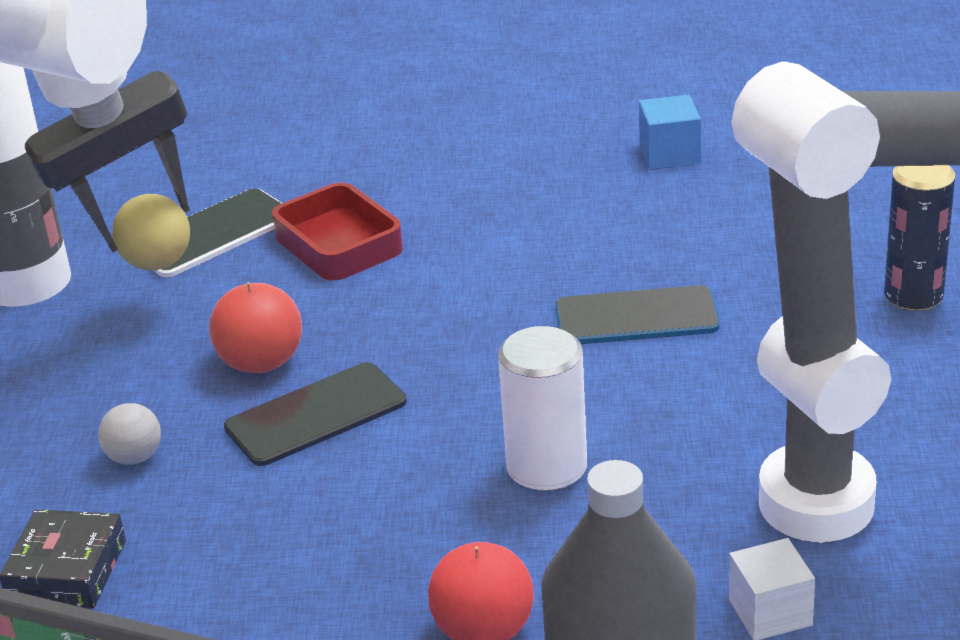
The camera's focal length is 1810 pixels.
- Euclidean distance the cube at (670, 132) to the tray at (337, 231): 1 ft
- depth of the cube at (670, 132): 6 ft
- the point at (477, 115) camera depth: 7 ft
